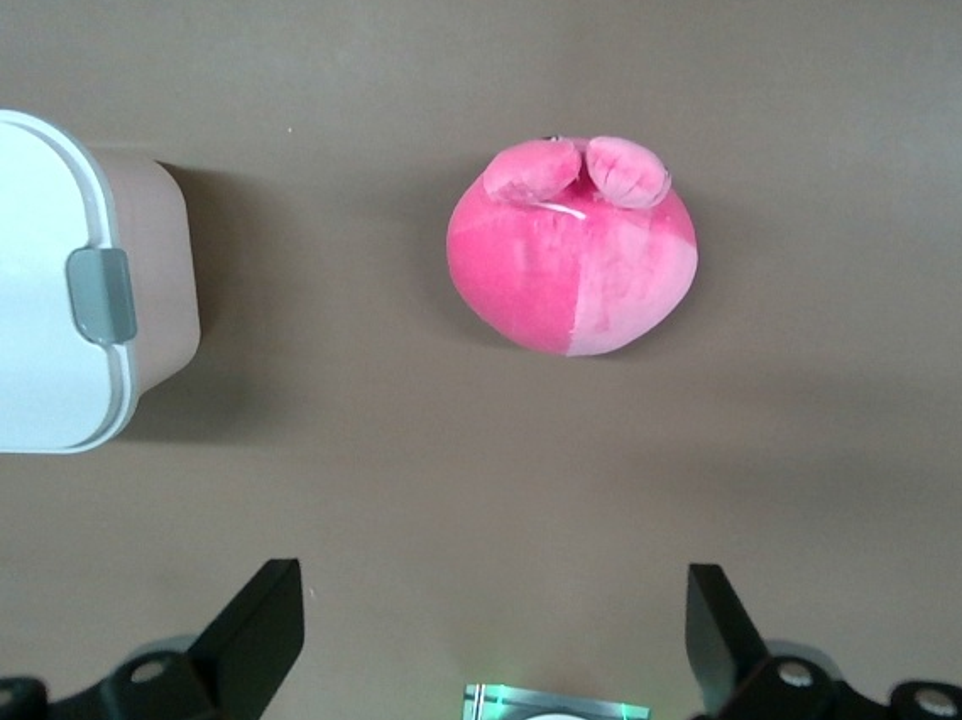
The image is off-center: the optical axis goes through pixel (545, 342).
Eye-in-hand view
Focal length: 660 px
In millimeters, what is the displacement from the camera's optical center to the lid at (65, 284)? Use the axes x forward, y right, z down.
431, -319, -38
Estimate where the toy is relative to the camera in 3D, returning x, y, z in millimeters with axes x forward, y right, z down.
432, 18, -57
